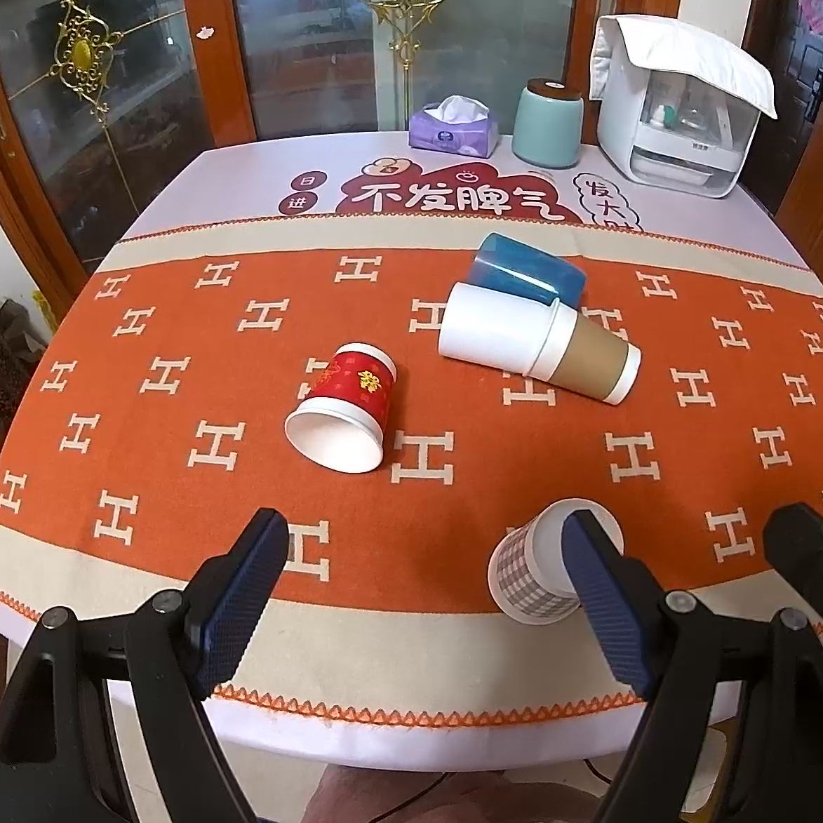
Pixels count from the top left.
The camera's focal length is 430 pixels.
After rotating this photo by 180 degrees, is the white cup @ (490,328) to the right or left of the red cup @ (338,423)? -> left
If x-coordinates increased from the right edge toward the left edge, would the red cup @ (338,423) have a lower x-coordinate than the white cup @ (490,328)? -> no
